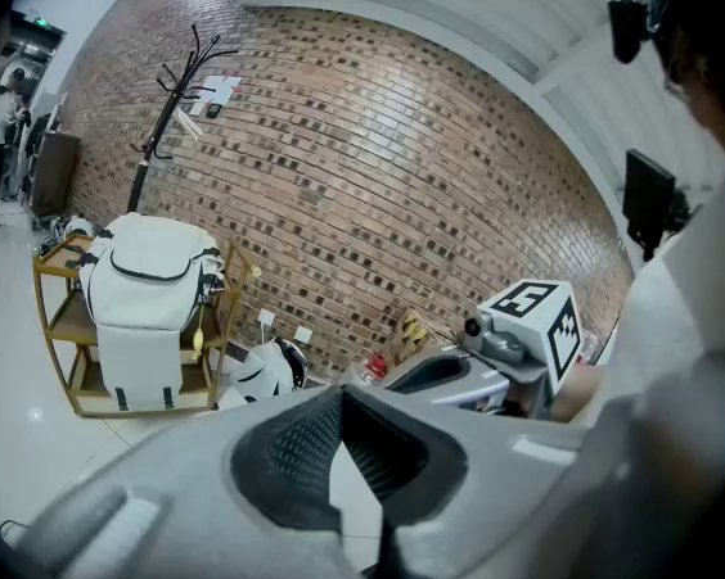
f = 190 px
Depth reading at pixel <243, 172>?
The depth is 84.9 cm.
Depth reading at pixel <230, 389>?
The depth is 85.9 cm.
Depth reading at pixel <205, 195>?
The depth is 85.3 cm.
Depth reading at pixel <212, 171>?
The depth is 82.3 cm.
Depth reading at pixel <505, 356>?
The depth is 13.2 cm.
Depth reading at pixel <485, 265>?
The depth is 106.6 cm.
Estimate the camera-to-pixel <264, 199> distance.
Pixel <264, 199> sits about 89.7 cm away.
